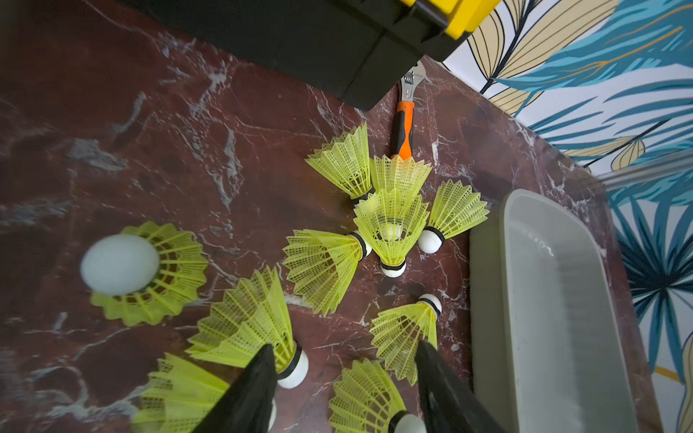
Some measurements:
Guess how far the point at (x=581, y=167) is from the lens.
approx. 66.5 centimeters
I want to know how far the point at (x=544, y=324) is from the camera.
approx. 36.9 centimeters
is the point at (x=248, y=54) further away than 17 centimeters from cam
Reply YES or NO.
YES
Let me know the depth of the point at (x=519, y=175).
approx. 44.4 centimeters
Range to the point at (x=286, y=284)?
approx. 20.6 centimeters
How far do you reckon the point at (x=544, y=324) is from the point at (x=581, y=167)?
approx. 53.4 centimeters
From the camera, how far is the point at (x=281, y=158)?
approx. 23.0 centimeters
